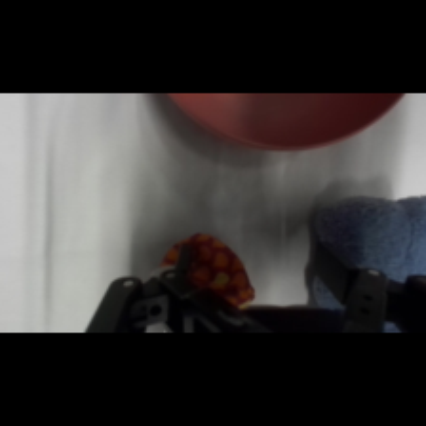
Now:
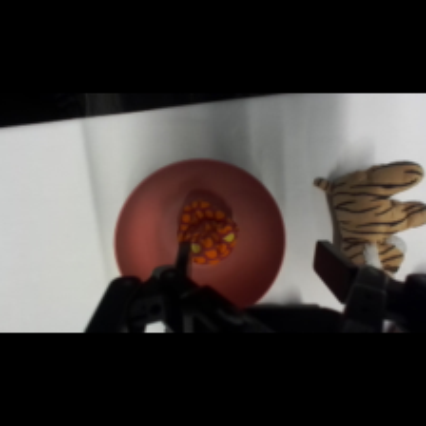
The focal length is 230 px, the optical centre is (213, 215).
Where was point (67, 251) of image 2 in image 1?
out of view
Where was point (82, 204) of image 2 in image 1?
out of view
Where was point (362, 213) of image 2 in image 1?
out of view
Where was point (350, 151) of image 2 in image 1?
out of view
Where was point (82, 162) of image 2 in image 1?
out of view
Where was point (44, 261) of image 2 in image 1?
out of view
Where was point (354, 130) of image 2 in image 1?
out of view
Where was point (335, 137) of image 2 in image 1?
out of view
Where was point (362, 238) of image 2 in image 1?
out of view
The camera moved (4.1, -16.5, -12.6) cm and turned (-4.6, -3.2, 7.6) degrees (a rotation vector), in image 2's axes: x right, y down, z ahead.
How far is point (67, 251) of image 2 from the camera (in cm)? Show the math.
In image 1: out of view, so can't triangulate
Depth ≈ 28.5 cm
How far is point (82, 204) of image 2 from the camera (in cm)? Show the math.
In image 1: out of view, so can't triangulate
Depth ≈ 27.7 cm
